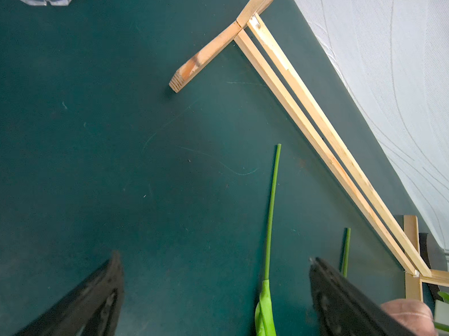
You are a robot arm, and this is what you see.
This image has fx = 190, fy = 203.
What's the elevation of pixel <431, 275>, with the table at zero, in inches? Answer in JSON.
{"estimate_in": 1.6}
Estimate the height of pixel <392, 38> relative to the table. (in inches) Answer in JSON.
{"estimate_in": 3.9}
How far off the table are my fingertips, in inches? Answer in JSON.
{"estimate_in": 3.3}
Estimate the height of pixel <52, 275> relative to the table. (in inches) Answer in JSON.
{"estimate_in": 0.0}
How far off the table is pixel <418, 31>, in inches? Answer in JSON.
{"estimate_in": 5.2}
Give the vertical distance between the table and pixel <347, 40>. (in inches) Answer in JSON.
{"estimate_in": 1.5}
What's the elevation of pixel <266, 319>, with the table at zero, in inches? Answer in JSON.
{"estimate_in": 0.6}
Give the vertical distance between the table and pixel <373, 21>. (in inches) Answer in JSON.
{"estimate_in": 3.4}
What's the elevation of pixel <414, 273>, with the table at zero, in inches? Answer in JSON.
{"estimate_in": 0.7}
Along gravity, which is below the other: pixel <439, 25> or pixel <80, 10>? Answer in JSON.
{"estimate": "pixel <80, 10>"}
